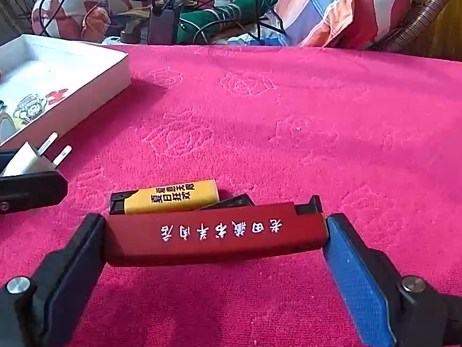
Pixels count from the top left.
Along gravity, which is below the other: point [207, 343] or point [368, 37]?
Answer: Point [207, 343].
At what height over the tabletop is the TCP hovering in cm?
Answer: Roughly 7.9 cm.
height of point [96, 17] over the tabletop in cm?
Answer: Roughly 3.3 cm.
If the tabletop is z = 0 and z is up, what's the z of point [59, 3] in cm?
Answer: Roughly 7.2 cm.
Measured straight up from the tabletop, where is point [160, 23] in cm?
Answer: Roughly 2.7 cm.
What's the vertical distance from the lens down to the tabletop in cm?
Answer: Roughly 18.6 cm.
